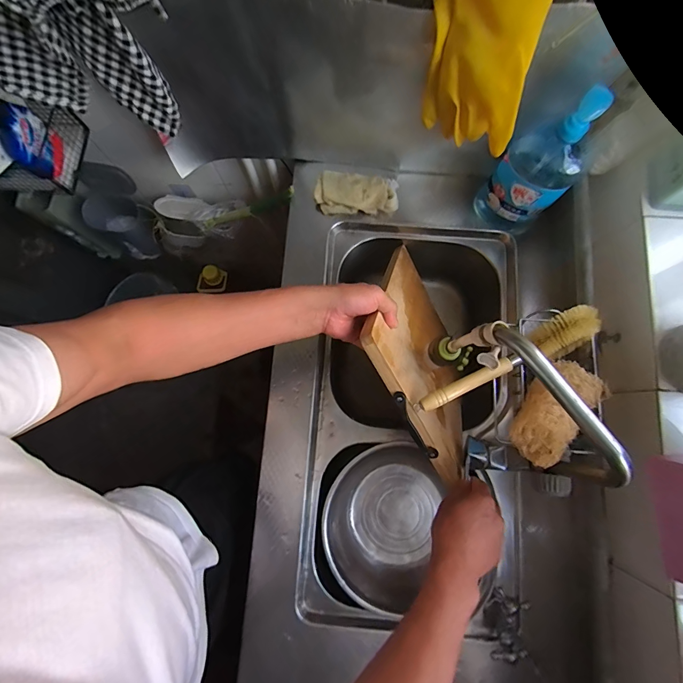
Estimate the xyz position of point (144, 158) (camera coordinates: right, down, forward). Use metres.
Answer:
(-0.472, -0.437, 0.881)

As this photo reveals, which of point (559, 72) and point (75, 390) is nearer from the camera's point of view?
point (75, 390)

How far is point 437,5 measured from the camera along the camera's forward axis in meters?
0.401

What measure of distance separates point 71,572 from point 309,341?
658 mm

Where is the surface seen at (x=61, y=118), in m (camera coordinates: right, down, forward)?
(-0.558, -0.444, 0.735)

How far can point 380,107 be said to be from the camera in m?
0.571

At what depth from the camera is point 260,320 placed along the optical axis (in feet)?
1.422

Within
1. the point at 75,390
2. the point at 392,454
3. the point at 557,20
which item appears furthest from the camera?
the point at 392,454

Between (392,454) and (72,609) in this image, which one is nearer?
(72,609)

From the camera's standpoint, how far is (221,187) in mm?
968

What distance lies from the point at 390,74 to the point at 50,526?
60.2 cm

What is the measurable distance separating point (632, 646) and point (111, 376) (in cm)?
73.1

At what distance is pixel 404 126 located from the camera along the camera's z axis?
1.976 feet

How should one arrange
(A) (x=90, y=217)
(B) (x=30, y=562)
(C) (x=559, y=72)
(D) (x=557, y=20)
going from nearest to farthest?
1. (B) (x=30, y=562)
2. (D) (x=557, y=20)
3. (C) (x=559, y=72)
4. (A) (x=90, y=217)

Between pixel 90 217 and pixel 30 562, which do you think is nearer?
pixel 30 562

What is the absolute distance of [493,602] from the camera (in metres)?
0.604

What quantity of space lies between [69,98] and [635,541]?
1026mm

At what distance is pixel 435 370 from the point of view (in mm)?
623

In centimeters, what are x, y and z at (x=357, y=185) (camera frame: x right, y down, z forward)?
(3.0, -30.2, 71.1)

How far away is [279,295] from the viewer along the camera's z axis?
441mm

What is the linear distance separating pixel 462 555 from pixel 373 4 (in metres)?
0.616

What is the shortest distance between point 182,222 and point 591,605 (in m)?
1.093

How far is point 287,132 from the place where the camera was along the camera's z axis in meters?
0.676
